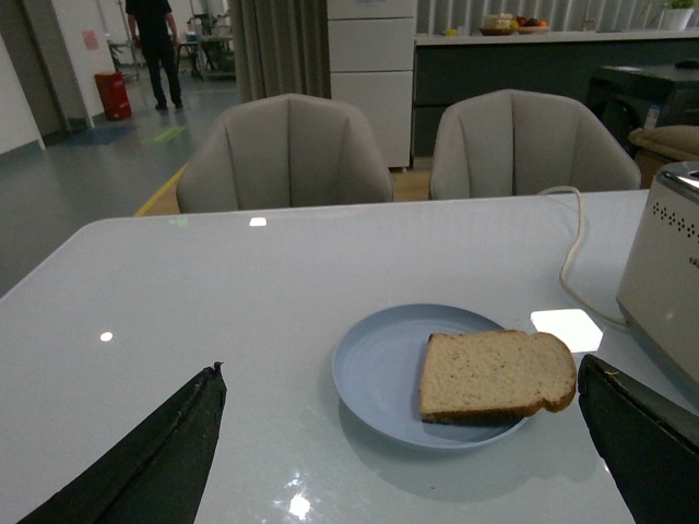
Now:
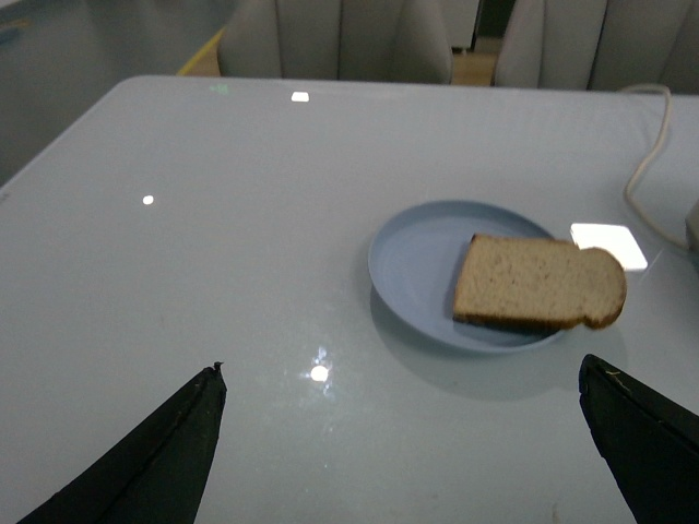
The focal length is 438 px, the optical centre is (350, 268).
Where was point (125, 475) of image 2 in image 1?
on the gripper
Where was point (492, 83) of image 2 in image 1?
[429, 197]
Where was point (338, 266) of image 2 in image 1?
[303, 381]
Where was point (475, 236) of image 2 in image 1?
[432, 336]
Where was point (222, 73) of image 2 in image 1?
[181, 209]
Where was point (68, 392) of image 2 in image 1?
out of view
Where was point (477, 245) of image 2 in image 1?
[435, 344]
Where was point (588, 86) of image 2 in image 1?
[513, 193]
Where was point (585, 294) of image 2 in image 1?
[541, 378]
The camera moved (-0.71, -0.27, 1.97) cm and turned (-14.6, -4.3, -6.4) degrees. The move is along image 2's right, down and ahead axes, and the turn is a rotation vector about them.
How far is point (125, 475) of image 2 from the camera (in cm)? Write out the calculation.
Match in image 1: it moves with the camera, so can't triangulate
Depth ≈ 6.7 cm
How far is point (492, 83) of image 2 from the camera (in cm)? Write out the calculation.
Match in image 1: (429, 197)
Lens distortion: small
Corrected for the turn = (429, 197) rotated by (14.6, 4.3, 6.4) degrees = (486, 85)
Parallax in x = 486 - 492 = -6 px, too small to triangulate
Depth ≈ 82.9 cm
